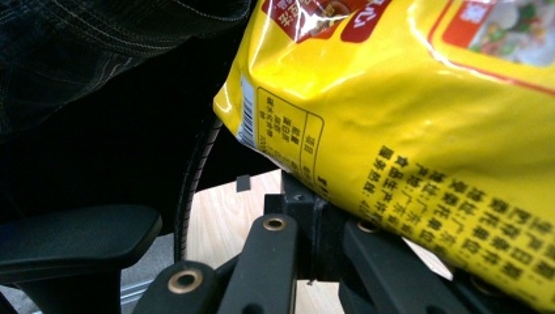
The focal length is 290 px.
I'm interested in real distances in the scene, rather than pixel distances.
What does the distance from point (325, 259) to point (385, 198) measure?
31 mm

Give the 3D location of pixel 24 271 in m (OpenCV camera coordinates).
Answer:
(-0.239, 0.109, 0.268)

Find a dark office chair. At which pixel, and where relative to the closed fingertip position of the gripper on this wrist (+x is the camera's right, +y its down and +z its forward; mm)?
(80, 241), offset (-203, 77, 167)

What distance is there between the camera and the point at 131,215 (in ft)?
1.04

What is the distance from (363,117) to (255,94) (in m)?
0.03

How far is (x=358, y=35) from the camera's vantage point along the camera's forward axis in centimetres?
6.5

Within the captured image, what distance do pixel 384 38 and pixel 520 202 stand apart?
1.60 inches

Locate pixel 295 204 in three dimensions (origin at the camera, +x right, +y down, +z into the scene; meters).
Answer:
(0.005, 0.014, 0.085)

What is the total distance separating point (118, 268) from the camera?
272 millimetres

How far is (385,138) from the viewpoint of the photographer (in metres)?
0.06

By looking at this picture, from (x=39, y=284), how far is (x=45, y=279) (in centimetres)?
3.5

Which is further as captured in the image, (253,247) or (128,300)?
(128,300)

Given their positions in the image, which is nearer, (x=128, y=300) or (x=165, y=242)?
(x=128, y=300)

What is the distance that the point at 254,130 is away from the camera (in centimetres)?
8.6

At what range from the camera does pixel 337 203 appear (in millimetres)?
78

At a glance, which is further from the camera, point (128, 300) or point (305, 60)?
point (128, 300)

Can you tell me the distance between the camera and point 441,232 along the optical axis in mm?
60

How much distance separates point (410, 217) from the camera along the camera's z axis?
0.206 feet
